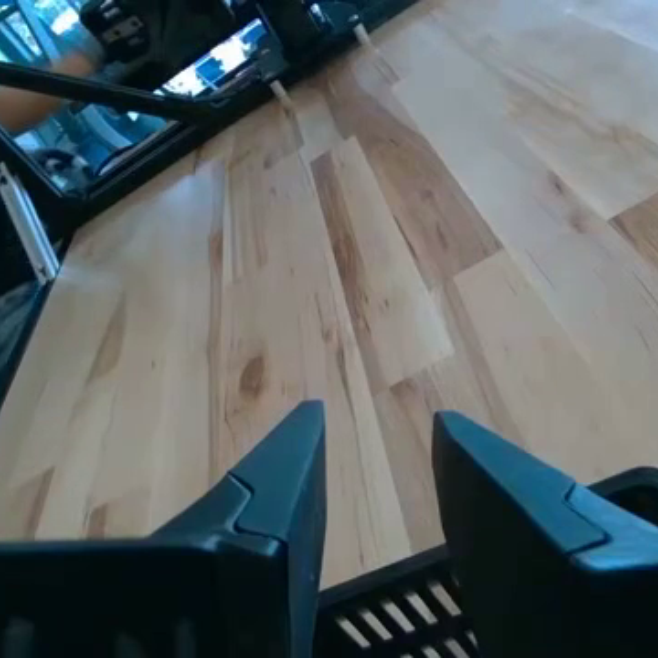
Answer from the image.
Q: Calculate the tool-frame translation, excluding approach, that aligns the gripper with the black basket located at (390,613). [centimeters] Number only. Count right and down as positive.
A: (0.3, 6.9)
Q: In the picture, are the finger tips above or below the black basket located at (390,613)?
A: above
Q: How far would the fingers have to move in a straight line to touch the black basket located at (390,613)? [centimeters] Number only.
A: 7.3
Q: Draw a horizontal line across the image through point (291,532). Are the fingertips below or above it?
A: above
